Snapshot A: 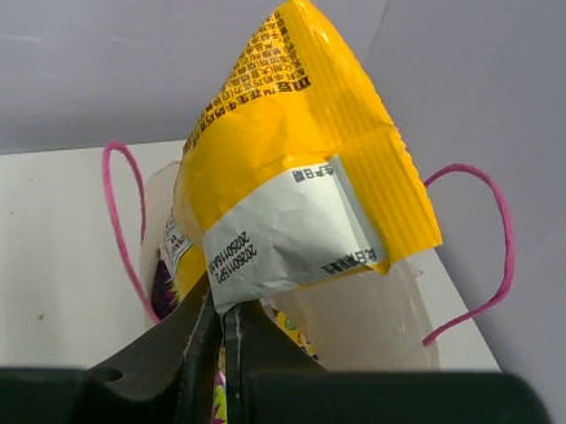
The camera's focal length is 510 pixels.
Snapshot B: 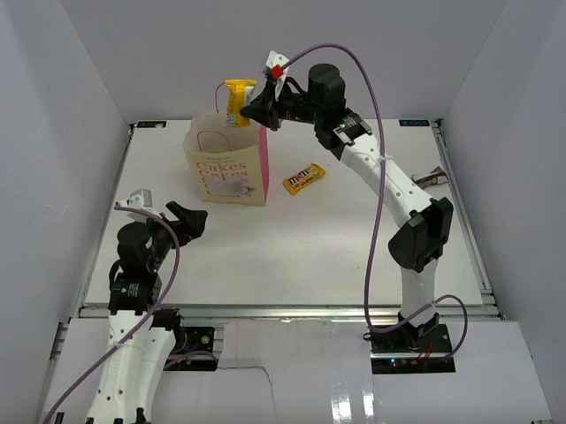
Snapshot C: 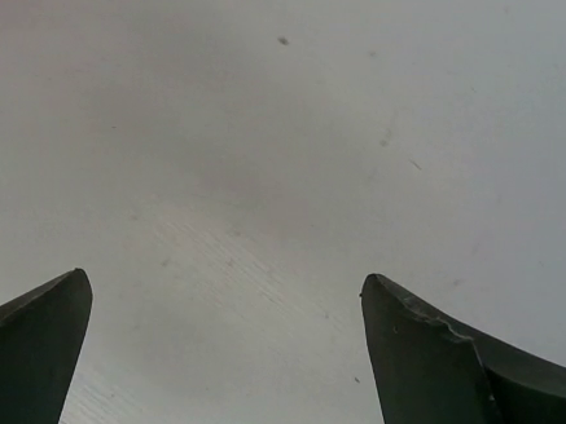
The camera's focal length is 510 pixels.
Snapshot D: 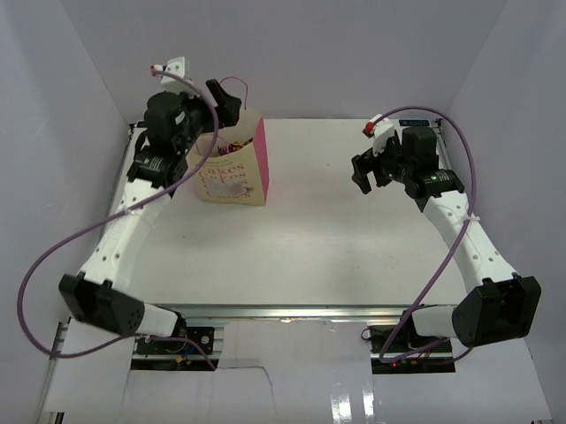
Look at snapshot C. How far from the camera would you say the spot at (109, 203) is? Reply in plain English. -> It's 36.0 centimeters away.
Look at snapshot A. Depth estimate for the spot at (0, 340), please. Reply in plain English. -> It's about 49.7 centimeters away.
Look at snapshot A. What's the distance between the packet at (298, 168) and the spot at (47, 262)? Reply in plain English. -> Just about 54.5 centimeters.
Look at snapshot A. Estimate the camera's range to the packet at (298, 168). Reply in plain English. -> The packet at (298, 168) sits about 9.9 centimeters away.
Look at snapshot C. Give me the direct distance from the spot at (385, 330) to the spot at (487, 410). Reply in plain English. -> approx 5.3 centimeters
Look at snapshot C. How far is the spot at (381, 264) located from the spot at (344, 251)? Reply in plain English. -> It comes to 3.1 centimeters.
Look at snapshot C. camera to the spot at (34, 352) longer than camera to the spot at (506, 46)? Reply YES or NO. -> NO
